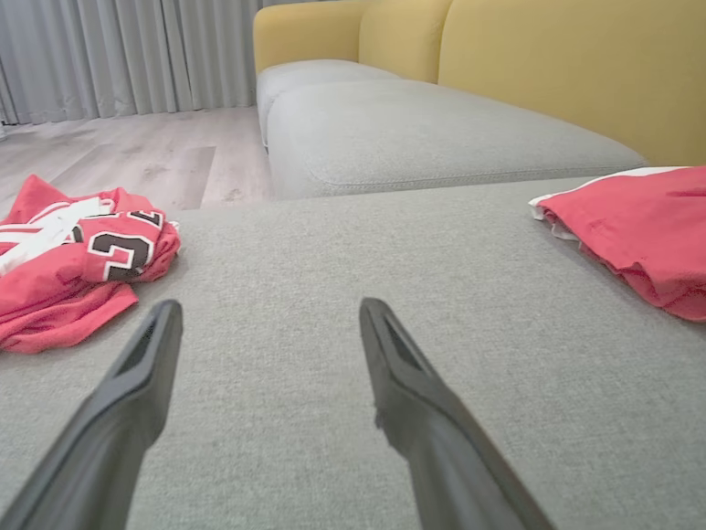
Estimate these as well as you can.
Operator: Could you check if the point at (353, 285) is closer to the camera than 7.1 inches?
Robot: no
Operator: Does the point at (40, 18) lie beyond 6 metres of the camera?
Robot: no
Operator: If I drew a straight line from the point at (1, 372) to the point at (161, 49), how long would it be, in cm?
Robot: 375.8 centimetres
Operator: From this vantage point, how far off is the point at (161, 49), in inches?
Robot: 129.7 inches
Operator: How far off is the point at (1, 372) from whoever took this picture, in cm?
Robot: 22.2 centimetres
